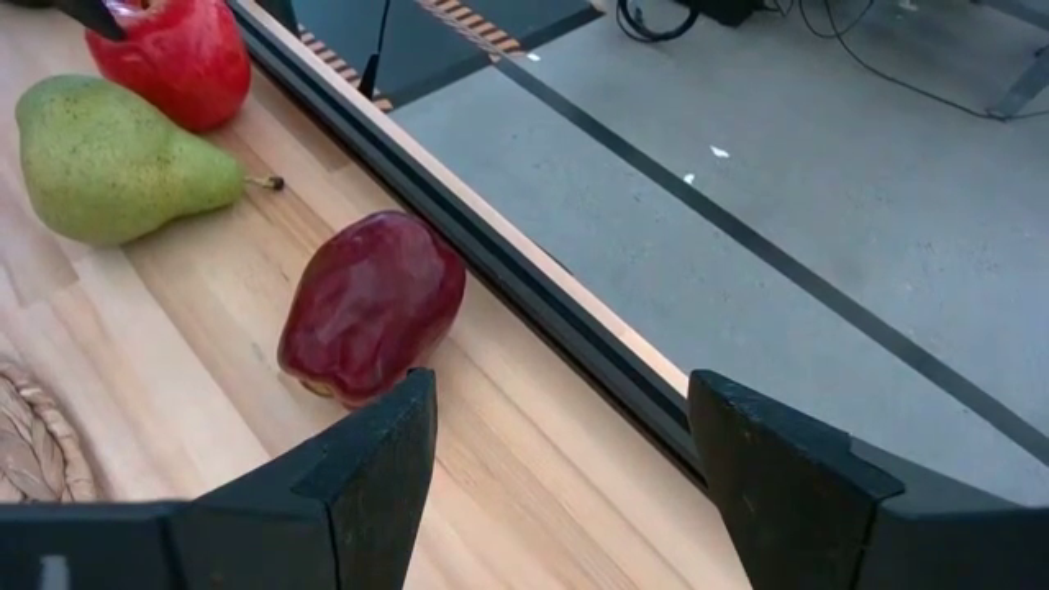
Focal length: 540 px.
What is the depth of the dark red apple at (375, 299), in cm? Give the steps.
Real size ~ 8.2 cm
Edge pixels: (312, 390), (428, 225)
Size in pixels = sqrt((428 - 312)**2 + (390 - 225)**2) = 202 px
Distance from the camera = focal length * real size / size in pixels = 540 * 8.2 / 202 = 21.9 cm
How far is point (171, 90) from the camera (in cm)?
29.6
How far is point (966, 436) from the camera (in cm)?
117.7
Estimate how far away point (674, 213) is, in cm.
146.6
